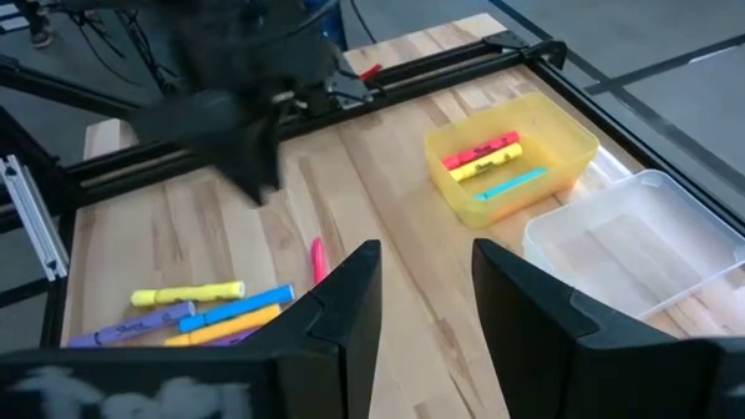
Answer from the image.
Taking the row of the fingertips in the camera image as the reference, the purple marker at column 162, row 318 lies below it.
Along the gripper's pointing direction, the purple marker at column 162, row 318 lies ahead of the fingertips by 25.7 centimetres.
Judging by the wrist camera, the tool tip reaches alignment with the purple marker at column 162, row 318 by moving down.
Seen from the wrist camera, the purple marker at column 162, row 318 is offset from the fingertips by 25.8 centimetres left.
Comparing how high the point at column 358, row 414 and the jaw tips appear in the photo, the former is lower.
